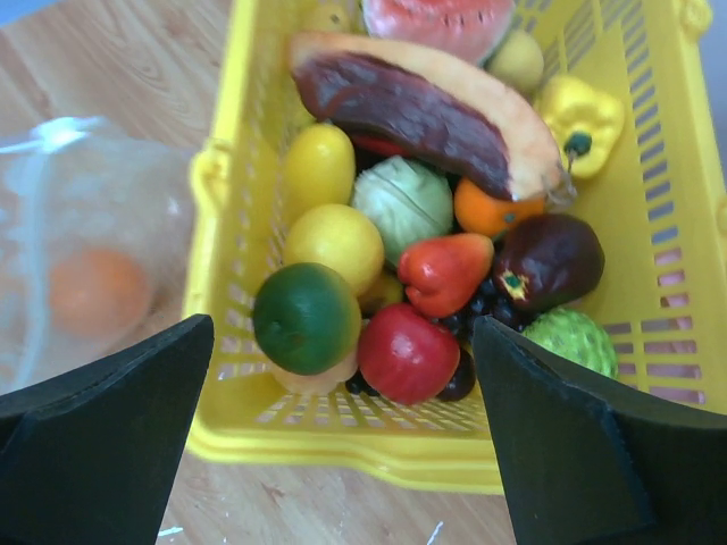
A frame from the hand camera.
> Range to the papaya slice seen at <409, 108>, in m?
0.359
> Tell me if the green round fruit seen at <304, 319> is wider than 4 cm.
Yes.
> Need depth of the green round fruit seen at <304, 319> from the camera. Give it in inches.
10.9
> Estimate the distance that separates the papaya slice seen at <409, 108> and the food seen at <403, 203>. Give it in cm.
7.7
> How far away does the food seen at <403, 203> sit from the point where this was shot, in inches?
14.4
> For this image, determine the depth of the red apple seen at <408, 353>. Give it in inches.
13.2
